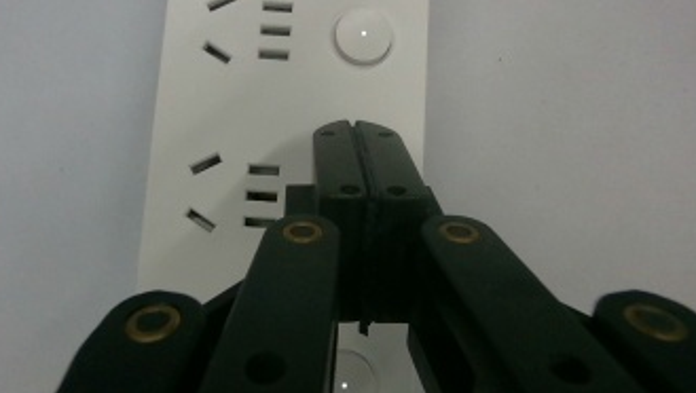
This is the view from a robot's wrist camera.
Pixel (415, 142) — depth? A rough figure will do.

12 cm.

From the camera's point of view, how much farther is pixel (24, 36) than pixel (229, 142)? A rough figure will do.

3 cm.

Which is closer to where the photo was taken from, pixel (51, 20) or pixel (153, 231)?

Pixel (153, 231).

What's the camera's distance to pixel (5, 72)? A rough figure will do.

14 cm.

Depth estimate for pixel (491, 176), please. A rough figure will do.

15 cm.

Taking depth into account, what's the distance between pixel (5, 72) and pixel (229, 142)? A rough figure will do.

9 cm.

Tell me how far it is between pixel (153, 231) and pixel (51, 20). A rough figure will do.

9 cm.

